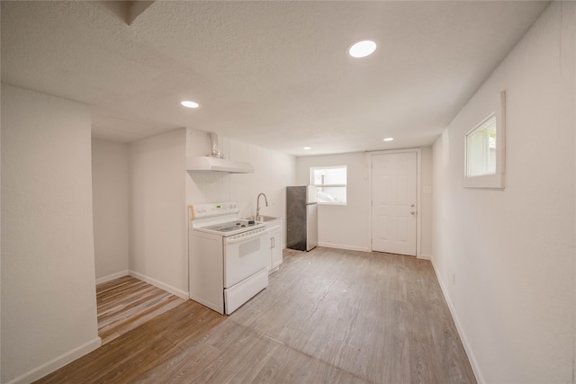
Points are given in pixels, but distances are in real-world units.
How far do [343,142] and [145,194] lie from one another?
353 centimetres

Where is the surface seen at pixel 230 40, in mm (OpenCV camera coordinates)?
(-311, -828, 1064)

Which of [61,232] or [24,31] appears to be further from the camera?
[61,232]

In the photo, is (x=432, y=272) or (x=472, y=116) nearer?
(x=472, y=116)

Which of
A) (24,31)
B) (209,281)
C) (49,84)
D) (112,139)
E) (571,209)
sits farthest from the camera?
(112,139)

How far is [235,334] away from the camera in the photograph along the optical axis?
2031 mm

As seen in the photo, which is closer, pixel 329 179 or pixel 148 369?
pixel 148 369

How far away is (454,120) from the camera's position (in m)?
2.32

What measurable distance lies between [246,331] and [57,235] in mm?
1961

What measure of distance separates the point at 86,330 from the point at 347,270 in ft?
11.3

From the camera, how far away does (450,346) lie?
6.05ft

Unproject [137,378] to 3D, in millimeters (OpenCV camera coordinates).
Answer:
(-1212, 1498, 1572)

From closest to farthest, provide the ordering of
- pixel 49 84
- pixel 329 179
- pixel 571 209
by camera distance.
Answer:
1. pixel 571 209
2. pixel 49 84
3. pixel 329 179

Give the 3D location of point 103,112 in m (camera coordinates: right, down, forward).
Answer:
(-1.98, -0.85, 2.10)

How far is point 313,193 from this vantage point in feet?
15.9

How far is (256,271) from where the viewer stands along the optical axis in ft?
9.36

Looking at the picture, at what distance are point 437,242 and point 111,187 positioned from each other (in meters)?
5.65

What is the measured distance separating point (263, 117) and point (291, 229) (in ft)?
10.2

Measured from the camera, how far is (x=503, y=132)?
119 centimetres

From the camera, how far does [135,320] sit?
2.27 meters

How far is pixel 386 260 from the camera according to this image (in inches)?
159

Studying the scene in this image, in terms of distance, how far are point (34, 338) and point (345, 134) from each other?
3.91 metres

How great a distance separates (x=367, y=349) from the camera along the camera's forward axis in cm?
183
